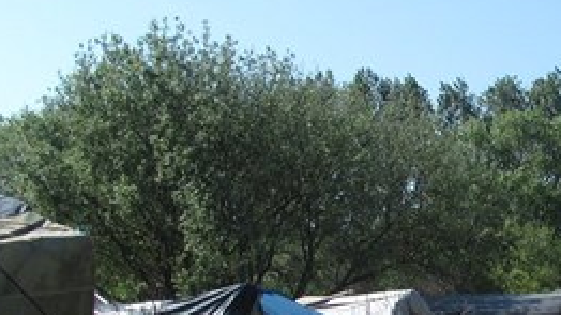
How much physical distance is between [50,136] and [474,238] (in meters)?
11.2

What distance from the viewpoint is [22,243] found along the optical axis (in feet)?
37.1

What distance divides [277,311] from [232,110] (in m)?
9.62

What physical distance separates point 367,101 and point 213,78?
19.4 feet

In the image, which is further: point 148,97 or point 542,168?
point 542,168

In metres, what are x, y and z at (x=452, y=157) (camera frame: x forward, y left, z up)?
(29.63, -4.68, 0.02)

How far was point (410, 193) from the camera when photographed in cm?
2849

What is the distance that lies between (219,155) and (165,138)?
1229 millimetres

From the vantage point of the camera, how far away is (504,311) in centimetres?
2143

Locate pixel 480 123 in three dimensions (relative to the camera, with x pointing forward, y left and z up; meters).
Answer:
(70.07, -12.86, 2.26)

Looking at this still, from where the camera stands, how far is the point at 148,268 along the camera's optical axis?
1050 inches

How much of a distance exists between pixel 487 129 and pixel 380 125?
41.8 meters

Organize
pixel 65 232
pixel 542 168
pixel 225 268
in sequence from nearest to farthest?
pixel 65 232 → pixel 225 268 → pixel 542 168

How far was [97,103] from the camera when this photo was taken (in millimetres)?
25427

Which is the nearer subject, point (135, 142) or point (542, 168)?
point (135, 142)

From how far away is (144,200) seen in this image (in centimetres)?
2499

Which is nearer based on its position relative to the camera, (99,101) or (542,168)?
(99,101)

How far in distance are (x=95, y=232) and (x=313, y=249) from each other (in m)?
5.46

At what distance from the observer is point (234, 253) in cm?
2497

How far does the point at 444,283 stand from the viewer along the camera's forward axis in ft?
99.1

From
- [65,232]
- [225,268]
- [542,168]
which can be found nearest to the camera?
[65,232]

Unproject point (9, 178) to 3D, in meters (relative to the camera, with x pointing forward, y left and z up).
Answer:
(30.22, 7.10, -0.61)
